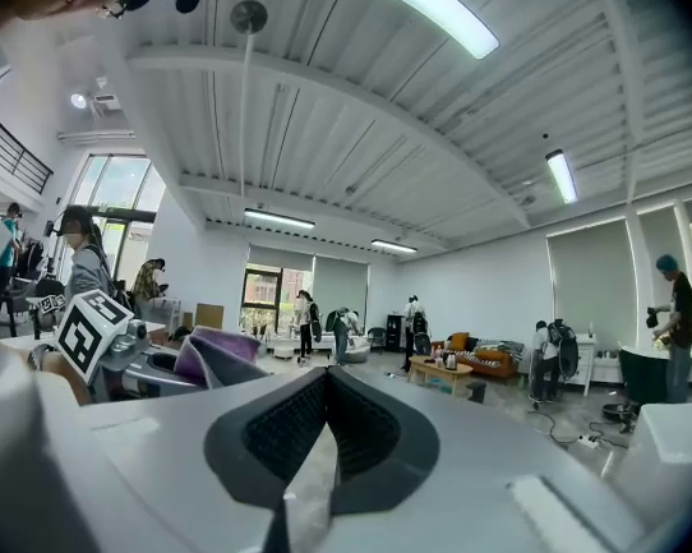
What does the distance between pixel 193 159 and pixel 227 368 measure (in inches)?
119.29

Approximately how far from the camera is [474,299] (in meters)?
3.89

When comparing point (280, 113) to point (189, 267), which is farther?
point (189, 267)

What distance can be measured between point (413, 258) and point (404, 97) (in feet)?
15.14

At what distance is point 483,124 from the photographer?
1.34 m

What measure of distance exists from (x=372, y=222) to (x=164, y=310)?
4.55 meters

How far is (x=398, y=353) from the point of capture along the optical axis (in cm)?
513.0

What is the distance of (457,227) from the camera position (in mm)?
3672

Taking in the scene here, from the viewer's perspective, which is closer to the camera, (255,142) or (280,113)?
(280,113)

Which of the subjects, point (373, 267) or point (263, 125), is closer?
point (263, 125)

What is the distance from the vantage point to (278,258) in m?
4.74

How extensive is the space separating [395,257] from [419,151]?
13.902ft

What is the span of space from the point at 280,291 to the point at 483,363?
4635 mm

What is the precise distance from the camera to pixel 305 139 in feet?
5.86

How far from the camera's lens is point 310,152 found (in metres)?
1.98

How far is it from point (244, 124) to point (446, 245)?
4512 millimetres

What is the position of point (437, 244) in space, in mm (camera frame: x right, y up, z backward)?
(2111, 725, -4246)

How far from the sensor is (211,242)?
12.785 ft

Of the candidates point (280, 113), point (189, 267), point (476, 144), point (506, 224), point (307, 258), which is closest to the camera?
point (280, 113)

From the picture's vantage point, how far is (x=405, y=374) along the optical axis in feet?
11.21

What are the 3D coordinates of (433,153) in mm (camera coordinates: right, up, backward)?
(1003, 1360, -1866)

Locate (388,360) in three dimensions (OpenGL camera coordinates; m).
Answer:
(1.032, -1.997, -4.369)

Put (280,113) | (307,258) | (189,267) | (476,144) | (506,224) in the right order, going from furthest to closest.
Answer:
(307,258)
(189,267)
(506,224)
(476,144)
(280,113)
